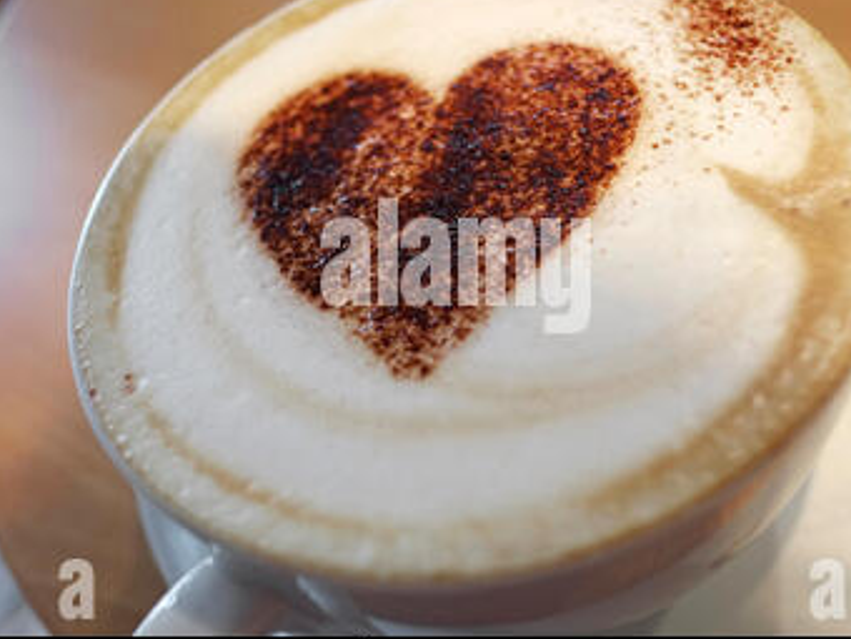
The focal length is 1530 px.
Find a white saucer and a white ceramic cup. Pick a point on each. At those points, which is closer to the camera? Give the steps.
White saucer: at (847, 492), depth ≈ 25.7 cm
White ceramic cup: at (484, 602), depth ≈ 20.9 cm
Comparison: 20.9 < 25.7
Closer: white ceramic cup
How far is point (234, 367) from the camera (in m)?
0.228
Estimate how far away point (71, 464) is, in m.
0.299
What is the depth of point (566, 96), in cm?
25.0
